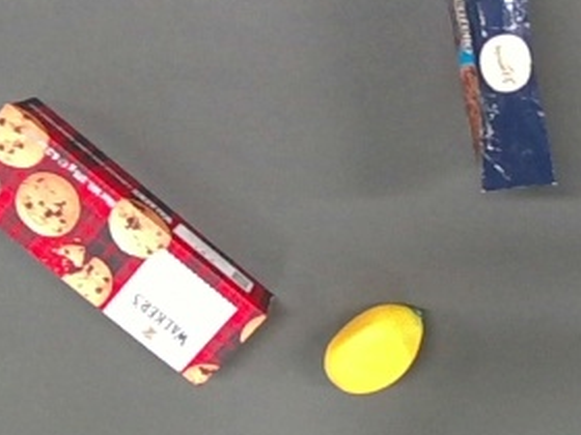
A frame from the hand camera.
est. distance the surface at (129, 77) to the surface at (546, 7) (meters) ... 0.292
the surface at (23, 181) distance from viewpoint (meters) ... 0.562
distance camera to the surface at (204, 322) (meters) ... 0.582
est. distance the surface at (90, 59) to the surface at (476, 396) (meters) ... 0.383
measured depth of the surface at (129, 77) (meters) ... 0.575
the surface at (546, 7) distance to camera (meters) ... 0.527
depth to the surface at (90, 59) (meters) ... 0.574
